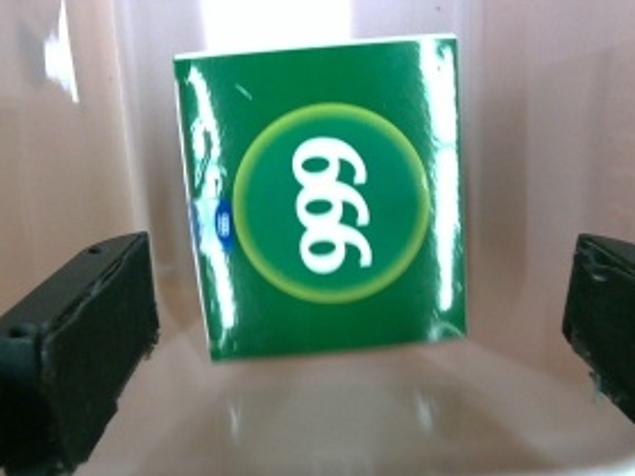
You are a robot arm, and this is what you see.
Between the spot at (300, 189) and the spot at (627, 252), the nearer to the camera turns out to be the spot at (627, 252).
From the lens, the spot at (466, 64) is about 19.9 cm away.
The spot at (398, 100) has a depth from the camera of 13.9 cm.
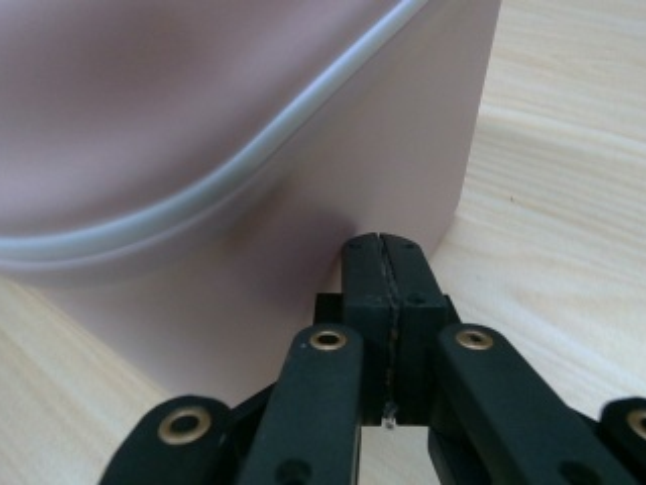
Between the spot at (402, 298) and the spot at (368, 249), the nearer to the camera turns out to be the spot at (402, 298).
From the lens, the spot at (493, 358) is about 6.6 cm away.
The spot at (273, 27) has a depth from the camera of 6.6 cm.
